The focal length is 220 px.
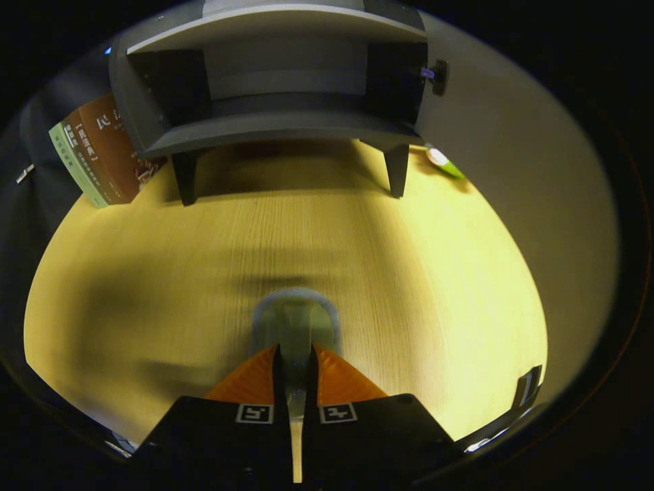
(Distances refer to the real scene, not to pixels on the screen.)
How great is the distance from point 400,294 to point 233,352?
186 mm

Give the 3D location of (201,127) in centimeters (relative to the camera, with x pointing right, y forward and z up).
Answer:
(-15.0, 21.3, 17.5)

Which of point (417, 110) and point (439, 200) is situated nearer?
point (417, 110)

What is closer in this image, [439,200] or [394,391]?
[394,391]

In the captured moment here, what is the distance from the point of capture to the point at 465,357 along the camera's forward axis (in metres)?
0.186

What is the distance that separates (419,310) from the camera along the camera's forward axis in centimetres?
22.1

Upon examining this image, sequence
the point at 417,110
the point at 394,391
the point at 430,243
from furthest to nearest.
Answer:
the point at 430,243 > the point at 417,110 > the point at 394,391

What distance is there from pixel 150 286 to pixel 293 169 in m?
0.300

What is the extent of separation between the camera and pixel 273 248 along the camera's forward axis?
25.4 centimetres

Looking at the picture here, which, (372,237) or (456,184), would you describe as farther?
(456,184)

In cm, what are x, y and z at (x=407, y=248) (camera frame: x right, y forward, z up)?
(10.3, 27.3, -0.4)

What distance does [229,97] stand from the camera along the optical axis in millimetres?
329

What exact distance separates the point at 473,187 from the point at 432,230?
233 millimetres

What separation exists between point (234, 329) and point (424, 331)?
7.71 inches

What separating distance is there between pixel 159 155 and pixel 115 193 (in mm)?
205

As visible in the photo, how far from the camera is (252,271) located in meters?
0.231

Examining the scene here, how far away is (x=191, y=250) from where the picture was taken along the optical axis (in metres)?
0.240

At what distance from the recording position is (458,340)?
200mm

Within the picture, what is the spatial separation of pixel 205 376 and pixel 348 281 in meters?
0.186

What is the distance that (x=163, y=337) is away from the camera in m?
0.168

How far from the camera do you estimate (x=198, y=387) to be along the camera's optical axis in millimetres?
144

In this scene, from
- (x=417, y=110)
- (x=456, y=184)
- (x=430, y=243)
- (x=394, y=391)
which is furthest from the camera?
(x=456, y=184)

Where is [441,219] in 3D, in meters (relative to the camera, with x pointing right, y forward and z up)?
(0.181, 0.316, 0.047)
